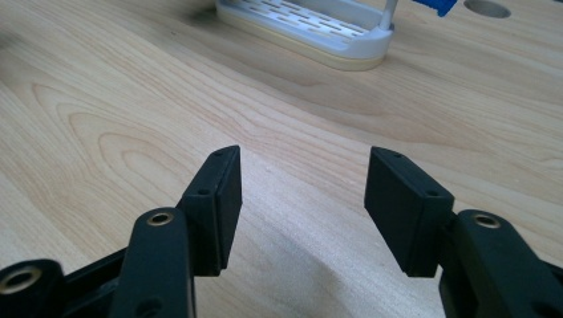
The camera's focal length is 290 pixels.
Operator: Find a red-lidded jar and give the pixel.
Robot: I don't see the red-lidded jar anywhere in the frame.
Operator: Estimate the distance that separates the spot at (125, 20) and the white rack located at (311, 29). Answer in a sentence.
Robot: The spot at (125, 20) and the white rack located at (311, 29) are 16.8 centimetres apart.
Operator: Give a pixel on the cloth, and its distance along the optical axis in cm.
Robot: I don't see the cloth anywhere in the frame.
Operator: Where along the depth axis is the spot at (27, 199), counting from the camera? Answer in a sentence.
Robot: Looking through the camera, the spot at (27, 199) is about 14.1 centimetres away.
